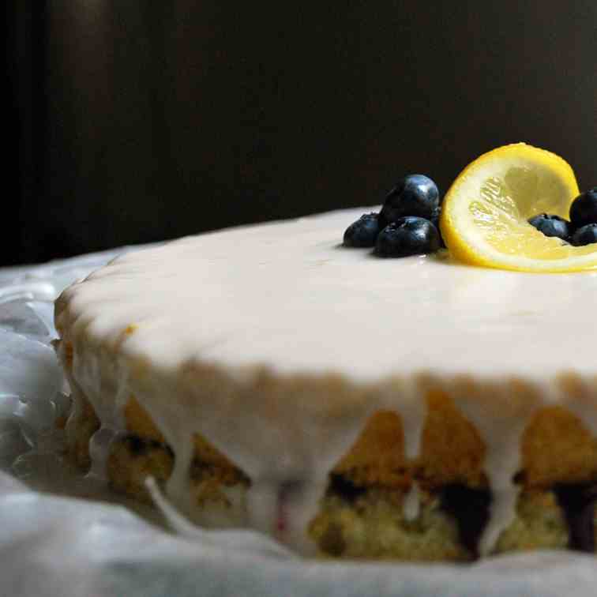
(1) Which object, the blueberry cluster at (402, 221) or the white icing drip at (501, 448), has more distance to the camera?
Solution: blueberry cluster
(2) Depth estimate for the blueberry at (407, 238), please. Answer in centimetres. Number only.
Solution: 32.9
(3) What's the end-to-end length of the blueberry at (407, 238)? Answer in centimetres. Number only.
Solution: 1.6
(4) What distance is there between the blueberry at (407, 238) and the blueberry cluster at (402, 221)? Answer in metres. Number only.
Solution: 0.009
